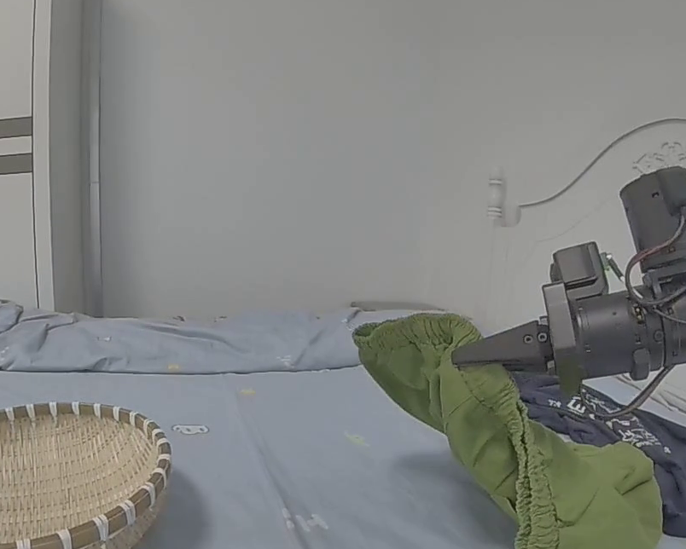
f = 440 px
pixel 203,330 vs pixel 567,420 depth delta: 0.19 m
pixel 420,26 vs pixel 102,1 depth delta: 0.50 m
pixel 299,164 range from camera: 1.95 m
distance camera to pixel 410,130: 2.13 m
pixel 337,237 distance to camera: 2.04 m
